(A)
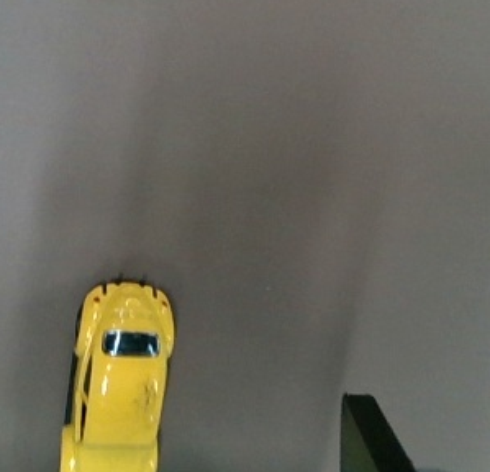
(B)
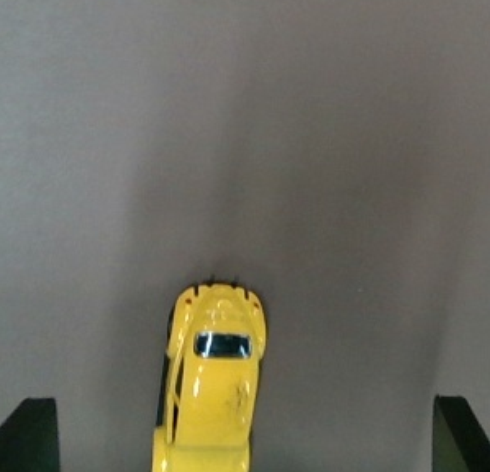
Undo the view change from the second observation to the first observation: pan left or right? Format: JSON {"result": "left"}
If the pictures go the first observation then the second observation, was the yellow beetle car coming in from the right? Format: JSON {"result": "no"}
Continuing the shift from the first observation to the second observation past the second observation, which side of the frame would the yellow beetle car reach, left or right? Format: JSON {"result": "right"}
